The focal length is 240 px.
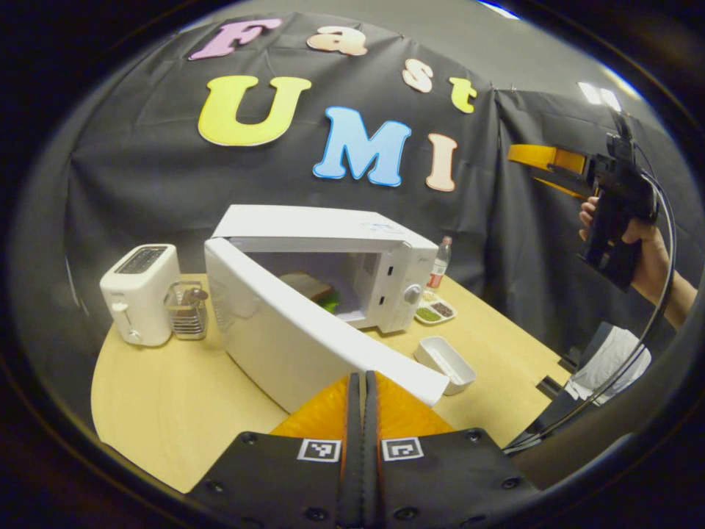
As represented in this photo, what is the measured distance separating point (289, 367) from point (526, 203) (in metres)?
1.286

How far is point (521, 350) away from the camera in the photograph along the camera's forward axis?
1.806 ft

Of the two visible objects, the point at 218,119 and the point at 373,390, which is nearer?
the point at 373,390

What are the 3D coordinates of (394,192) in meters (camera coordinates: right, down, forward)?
(0.168, -0.331, 0.892)

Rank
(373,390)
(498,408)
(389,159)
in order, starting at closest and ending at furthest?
1. (373,390)
2. (498,408)
3. (389,159)

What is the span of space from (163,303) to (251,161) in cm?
52.0

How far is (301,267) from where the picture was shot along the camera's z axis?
0.613m

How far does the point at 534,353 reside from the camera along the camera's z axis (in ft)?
1.765

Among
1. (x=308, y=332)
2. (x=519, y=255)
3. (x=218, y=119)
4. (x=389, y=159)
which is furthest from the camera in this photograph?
(x=519, y=255)

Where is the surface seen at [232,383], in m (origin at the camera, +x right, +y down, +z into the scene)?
(-0.223, 0.247, 0.338)

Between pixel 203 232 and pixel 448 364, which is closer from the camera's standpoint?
pixel 448 364

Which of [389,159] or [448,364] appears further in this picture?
[389,159]

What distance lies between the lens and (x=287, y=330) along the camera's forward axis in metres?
0.192

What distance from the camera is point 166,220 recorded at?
1.773 feet

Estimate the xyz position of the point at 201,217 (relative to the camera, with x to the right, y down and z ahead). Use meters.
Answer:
(-0.464, -0.164, 0.602)

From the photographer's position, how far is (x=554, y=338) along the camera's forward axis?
0.866m

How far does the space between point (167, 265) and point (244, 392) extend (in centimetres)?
35.0

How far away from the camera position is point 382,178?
0.846 m

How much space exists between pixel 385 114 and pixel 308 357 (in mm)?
938

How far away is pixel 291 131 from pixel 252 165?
0.588 ft

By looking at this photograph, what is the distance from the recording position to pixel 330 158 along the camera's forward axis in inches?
29.04

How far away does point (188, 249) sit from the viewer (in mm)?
614

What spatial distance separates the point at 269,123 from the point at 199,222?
41.1 cm
